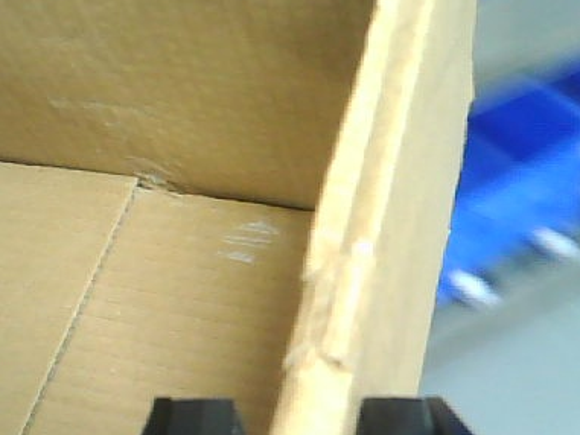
<question>At what distance from the camera does the surface at column 419, row 417 appear? Use a full sentence.</question>
<answer>From the look of it, the surface at column 419, row 417 is 9.9 centimetres from the camera.</answer>
<question>Camera-to-surface at column 92, row 377 range? Use a full sentence.</question>
<answer>The camera sees the surface at column 92, row 377 at a depth of 31.3 centimetres.</answer>
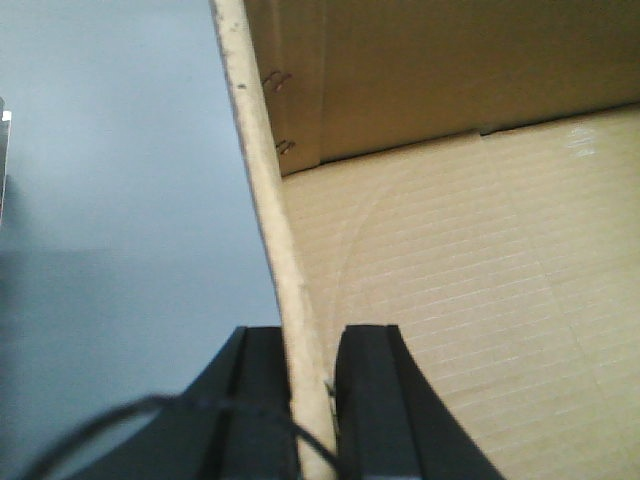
<question>At what distance from the camera does the surface at column 444, row 247 appear? Use a full sentence.</question>
<answer>From the look of it, the surface at column 444, row 247 is 30.5 centimetres from the camera.</answer>
<question>Camera-to-surface at column 421, row 75 range? Use a full sentence.</question>
<answer>The camera sees the surface at column 421, row 75 at a depth of 27.2 centimetres.</answer>
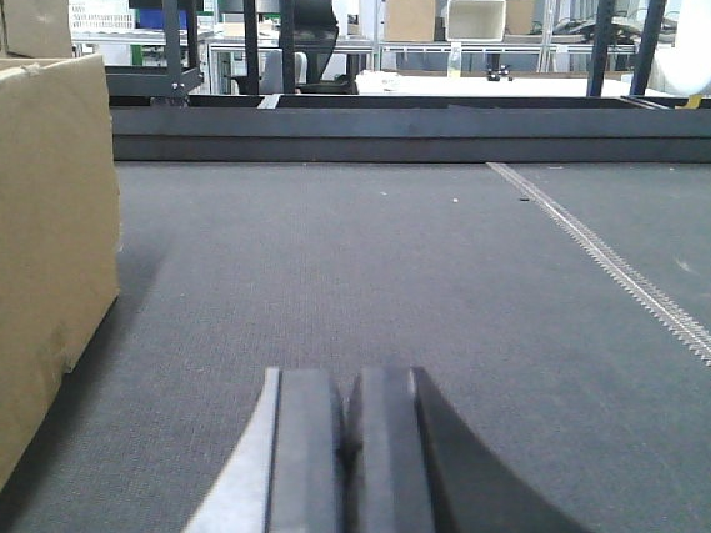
<question>At what distance from the camera does the surface at column 258, row 281 appear? Use a full sentence.</question>
<answer>From the look of it, the surface at column 258, row 281 is 55.3 centimetres from the camera.</answer>
<question>Camera-to-surface at column 220, row 283 range? Use a full sentence.</question>
<answer>The camera sees the surface at column 220, row 283 at a depth of 54.5 centimetres.</answer>
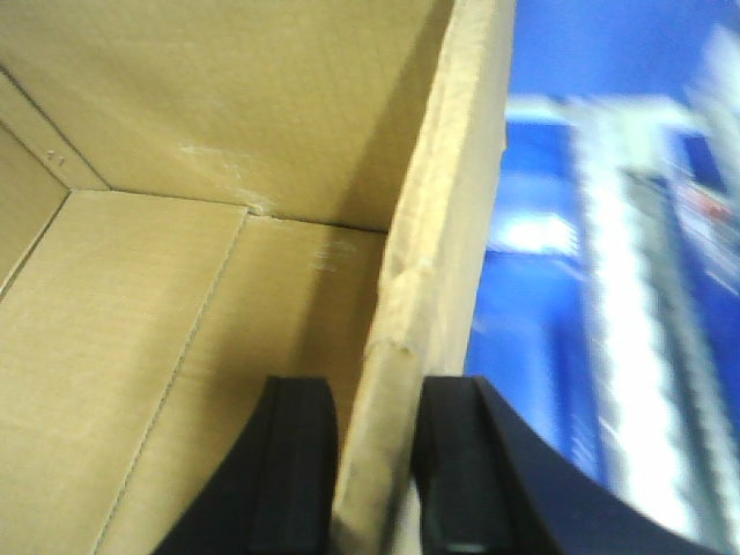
<question>At what distance from the camera does the surface at column 463, row 163 appear? Use a full sentence.</question>
<answer>From the look of it, the surface at column 463, row 163 is 13.5 centimetres from the camera.</answer>
<question>Camera-to-surface at column 483, row 416 range? Use a full sentence.</question>
<answer>The camera sees the surface at column 483, row 416 at a depth of 9.5 centimetres.</answer>
